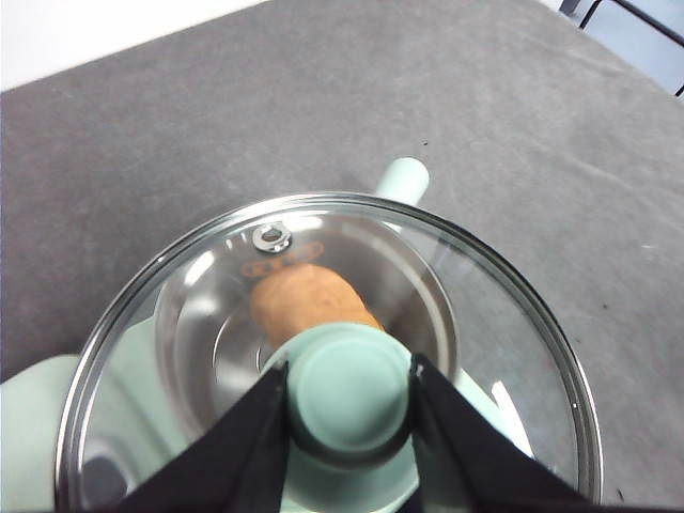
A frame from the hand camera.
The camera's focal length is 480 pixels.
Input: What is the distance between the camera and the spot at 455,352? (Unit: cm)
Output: Maybe 18.0 centimeters.
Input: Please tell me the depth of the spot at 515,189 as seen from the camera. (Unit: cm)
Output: Somewhere near 52.6 centimeters.
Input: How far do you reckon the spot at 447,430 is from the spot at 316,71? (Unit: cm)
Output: About 54.8 centimeters, straight-line.
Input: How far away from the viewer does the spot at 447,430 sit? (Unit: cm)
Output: Depth: 8.6 centimeters.
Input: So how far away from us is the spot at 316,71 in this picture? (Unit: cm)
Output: Depth: 57.1 centimeters.
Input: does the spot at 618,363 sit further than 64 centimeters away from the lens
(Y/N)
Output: N
